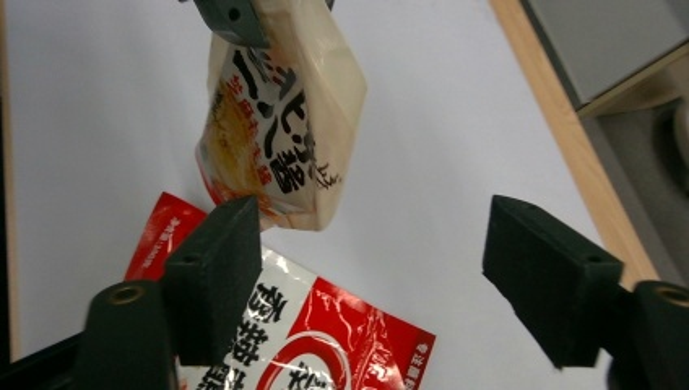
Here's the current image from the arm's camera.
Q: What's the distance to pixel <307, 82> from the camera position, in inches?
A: It's roughly 4 inches from the lens.
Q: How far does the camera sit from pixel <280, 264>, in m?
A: Maybe 0.26 meters.
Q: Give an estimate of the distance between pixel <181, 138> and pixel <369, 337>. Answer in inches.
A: Somewhere around 8 inches.
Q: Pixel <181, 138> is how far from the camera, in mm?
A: Roughly 275 millimeters.
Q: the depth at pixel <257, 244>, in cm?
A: 10 centimeters.
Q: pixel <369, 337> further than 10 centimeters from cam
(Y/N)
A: Y
